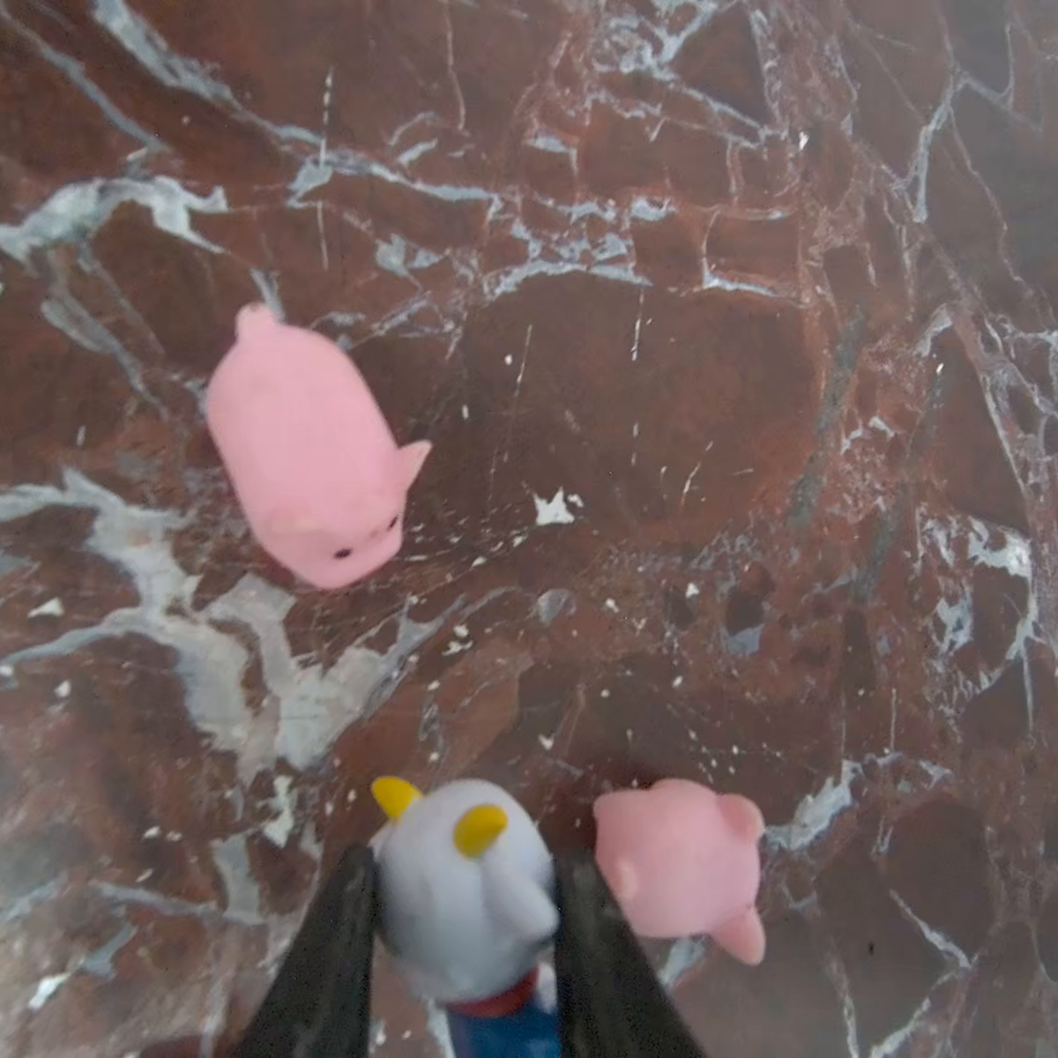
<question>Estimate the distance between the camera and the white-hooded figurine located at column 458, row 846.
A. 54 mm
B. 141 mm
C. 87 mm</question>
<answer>C. 87 mm</answer>
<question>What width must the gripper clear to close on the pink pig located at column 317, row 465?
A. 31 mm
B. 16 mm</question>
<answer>A. 31 mm</answer>
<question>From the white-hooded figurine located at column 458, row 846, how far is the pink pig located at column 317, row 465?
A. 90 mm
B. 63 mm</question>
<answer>B. 63 mm</answer>
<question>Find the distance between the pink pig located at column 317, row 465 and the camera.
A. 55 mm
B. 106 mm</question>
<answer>B. 106 mm</answer>
